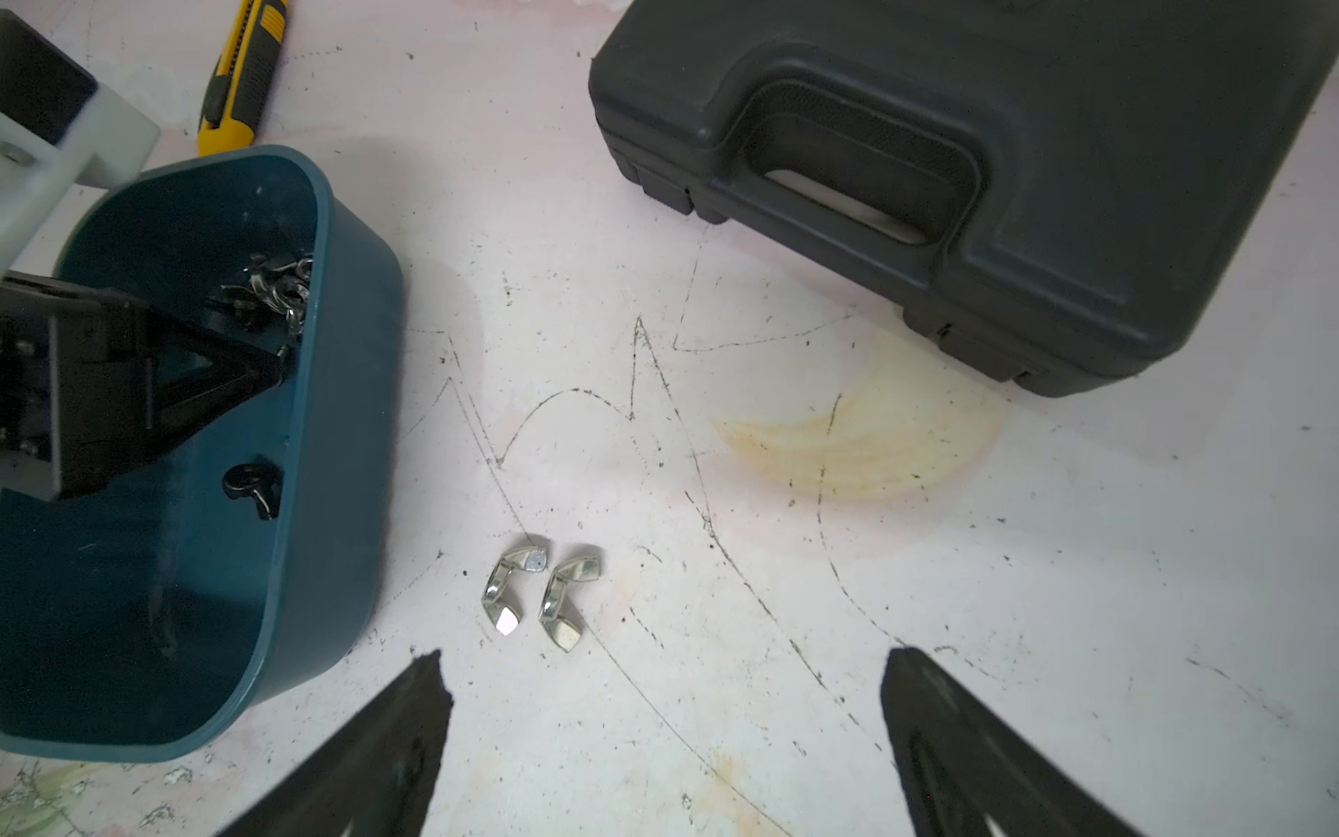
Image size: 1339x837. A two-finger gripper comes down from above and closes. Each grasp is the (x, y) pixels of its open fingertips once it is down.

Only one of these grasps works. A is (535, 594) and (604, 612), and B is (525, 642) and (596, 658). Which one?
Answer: A

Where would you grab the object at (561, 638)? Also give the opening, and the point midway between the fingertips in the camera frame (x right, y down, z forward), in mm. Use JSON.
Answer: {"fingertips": [[532, 585], [611, 617]], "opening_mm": 40, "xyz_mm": [-42, 81, 213]}

